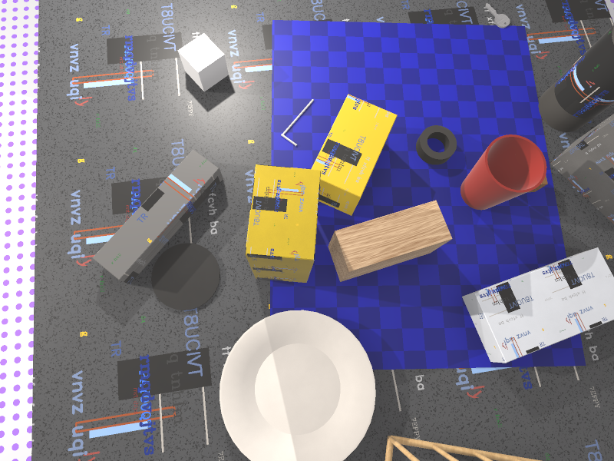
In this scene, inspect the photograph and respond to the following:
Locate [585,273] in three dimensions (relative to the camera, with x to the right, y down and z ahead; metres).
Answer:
(0.355, 0.055, 0.535)

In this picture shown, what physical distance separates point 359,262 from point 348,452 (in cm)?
21.9

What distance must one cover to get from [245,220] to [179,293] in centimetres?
12.8

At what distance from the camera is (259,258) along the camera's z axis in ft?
1.37

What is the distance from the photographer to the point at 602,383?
0.54m

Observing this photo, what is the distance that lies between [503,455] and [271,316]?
324mm

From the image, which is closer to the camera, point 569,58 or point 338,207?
point 338,207

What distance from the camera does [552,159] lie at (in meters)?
0.62

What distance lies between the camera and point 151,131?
600 mm

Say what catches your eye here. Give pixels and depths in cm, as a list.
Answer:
- block [388, 240]: 49.1 cm
- box [543, 306]: 52.1 cm
- cup [508, 168]: 56.2 cm

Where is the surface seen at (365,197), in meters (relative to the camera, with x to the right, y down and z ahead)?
(0.082, -0.046, 0.589)

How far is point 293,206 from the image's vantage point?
419 millimetres

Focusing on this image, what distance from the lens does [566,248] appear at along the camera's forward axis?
23.04 inches

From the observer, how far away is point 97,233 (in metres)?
0.56

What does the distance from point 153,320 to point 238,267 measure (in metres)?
0.12

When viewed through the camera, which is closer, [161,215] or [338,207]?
[161,215]

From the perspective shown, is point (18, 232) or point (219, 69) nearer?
point (219, 69)

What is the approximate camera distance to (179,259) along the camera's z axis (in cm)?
55.0
